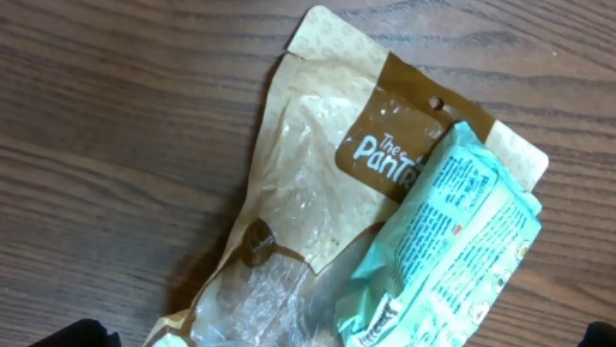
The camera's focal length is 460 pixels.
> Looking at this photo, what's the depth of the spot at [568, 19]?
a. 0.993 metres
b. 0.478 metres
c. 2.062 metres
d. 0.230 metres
d
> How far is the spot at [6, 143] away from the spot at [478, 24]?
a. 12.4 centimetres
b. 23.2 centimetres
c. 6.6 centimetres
b
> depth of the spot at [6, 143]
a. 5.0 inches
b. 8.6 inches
b
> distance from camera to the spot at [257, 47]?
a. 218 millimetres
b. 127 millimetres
a
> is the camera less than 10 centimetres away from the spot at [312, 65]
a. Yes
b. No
b
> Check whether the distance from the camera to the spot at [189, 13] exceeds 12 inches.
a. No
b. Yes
a
